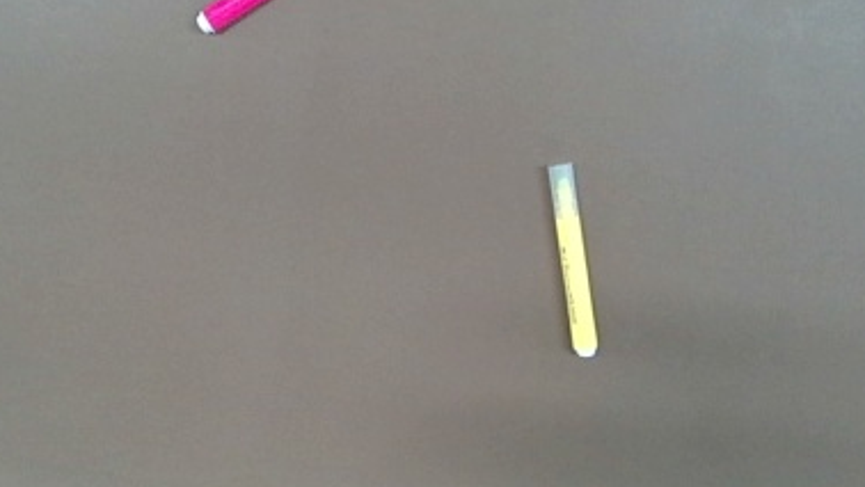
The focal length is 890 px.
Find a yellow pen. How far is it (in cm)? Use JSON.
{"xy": [559, 174], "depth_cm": 58.1}
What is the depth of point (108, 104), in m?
0.583
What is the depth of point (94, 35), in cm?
57.4
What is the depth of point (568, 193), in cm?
58.3
